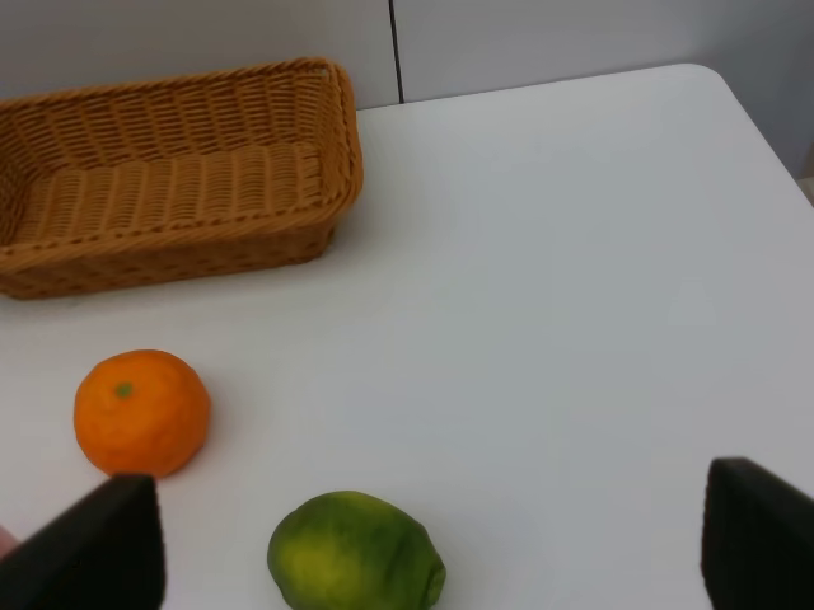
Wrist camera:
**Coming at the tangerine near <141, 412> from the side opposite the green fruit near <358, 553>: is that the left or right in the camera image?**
left

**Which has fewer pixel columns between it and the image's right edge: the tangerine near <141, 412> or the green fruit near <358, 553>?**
the green fruit

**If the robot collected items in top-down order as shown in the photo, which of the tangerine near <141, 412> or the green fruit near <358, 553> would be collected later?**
the green fruit

